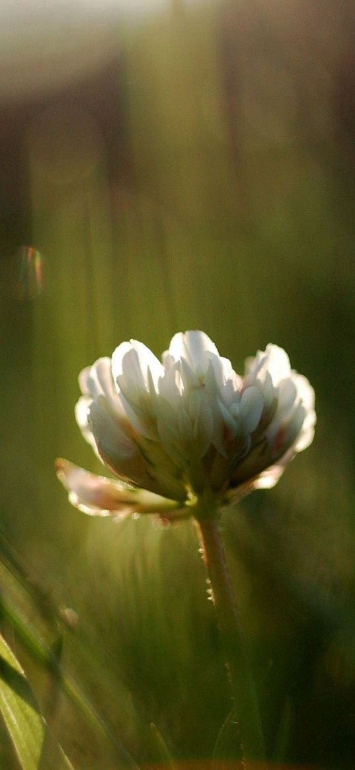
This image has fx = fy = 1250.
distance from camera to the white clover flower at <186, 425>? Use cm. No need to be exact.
9 centimetres
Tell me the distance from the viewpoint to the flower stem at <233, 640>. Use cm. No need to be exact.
9 centimetres
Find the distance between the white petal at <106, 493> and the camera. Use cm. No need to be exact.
10 centimetres
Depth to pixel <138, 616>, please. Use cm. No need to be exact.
11 centimetres
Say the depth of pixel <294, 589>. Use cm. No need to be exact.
11 centimetres
